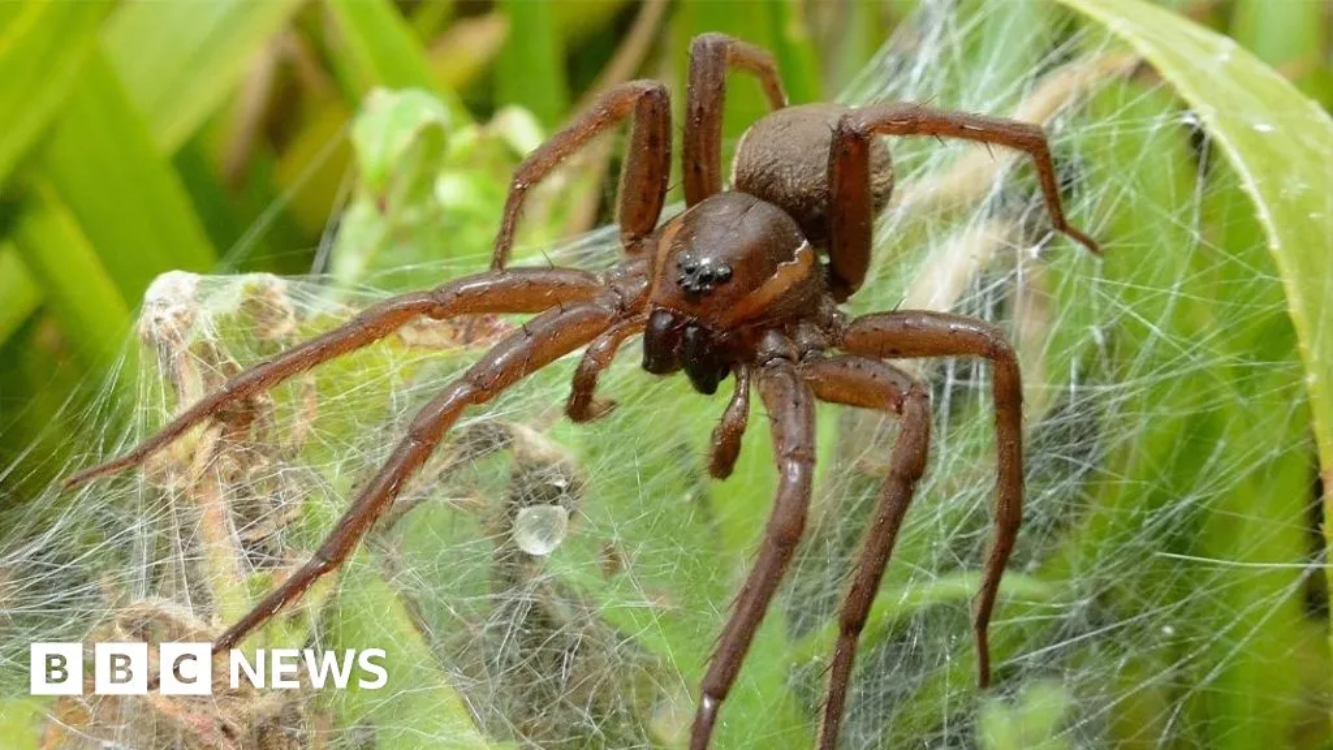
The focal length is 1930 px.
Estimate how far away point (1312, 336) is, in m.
0.100
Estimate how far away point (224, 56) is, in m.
0.128
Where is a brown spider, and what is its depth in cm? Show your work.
Location: (715, 330)
Edges: (67, 482), (1091, 242)
Apparent span = sqrt((1091 - 67)^2 + (482 - 242)^2) = 1052 px
Real span ≈ 5.8 cm
Depth = focal length * real span / apparent span = 1930 * 5.8 / 1052 = 10.6 cm
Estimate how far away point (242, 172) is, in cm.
14.2
